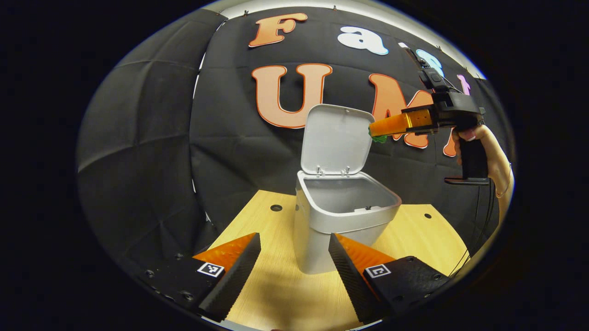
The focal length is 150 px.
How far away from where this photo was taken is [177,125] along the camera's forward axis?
0.469 meters

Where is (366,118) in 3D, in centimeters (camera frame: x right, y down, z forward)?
(20.3, -16.9, 35.8)

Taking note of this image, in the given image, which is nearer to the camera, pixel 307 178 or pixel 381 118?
pixel 307 178

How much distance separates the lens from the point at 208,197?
738 millimetres

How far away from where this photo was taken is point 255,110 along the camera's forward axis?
0.568 m

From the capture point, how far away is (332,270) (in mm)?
348

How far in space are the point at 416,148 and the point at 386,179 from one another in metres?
0.238

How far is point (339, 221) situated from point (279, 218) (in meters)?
0.441

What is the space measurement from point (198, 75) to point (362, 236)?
0.909 m

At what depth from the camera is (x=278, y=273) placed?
348mm

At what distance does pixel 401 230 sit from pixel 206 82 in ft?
3.846

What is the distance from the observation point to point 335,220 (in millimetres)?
231

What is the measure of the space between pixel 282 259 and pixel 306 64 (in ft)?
2.652

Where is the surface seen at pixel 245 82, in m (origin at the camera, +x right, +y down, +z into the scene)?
(-0.213, -0.430, 0.504)

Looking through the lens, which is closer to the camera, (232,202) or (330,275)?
(330,275)

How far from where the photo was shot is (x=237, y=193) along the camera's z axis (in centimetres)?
76.8

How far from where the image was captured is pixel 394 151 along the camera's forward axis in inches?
21.65

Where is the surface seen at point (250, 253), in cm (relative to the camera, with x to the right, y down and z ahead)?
(-3.9, 8.3, 10.9)

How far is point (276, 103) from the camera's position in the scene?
21.25 inches

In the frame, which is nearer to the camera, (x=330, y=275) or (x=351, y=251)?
(x=351, y=251)

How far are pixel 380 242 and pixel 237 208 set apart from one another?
77.2 cm

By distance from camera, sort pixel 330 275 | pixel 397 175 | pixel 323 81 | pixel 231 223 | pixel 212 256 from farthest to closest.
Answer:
pixel 397 175
pixel 231 223
pixel 323 81
pixel 330 275
pixel 212 256

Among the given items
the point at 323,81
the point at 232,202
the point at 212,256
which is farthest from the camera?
the point at 232,202
